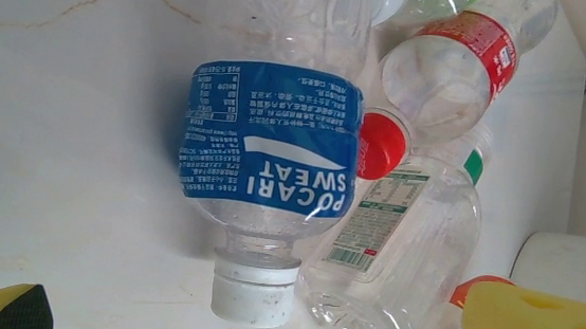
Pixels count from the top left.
What's the forward offset of the blue label from the fingertips along the tool axis? Round it. Reply in plain English.
Projected onto the approach axis, the distance from the fingertips to the blue label comes to 2 in.

wrist camera: gripper needs up or down to point at the blue label? Reply in plain English.
For pointing at the blue label, the required shift in the wrist image is up.

